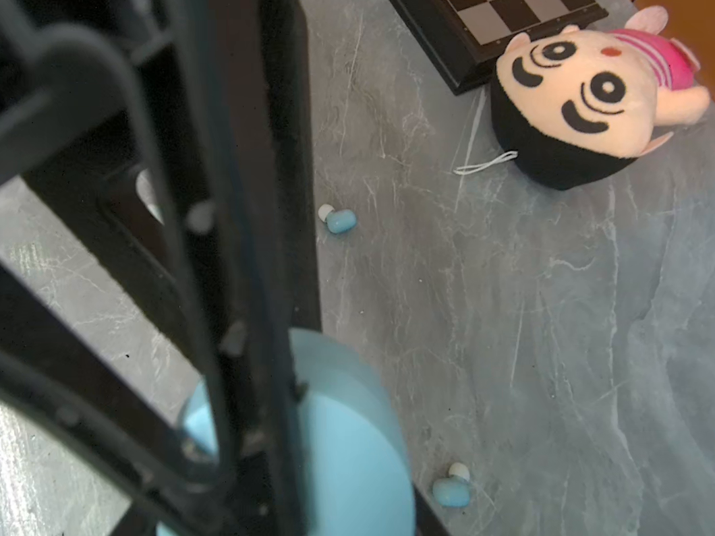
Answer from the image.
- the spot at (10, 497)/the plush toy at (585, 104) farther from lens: The plush toy at (585, 104)
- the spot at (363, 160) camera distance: 367 millimetres
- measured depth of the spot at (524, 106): 353 millimetres
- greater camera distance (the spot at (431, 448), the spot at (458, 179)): The spot at (458, 179)
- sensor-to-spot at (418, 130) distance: 393 millimetres
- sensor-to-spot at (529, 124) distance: 354 millimetres
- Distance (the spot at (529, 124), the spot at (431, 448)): 226 millimetres
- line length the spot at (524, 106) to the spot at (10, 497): 408 millimetres
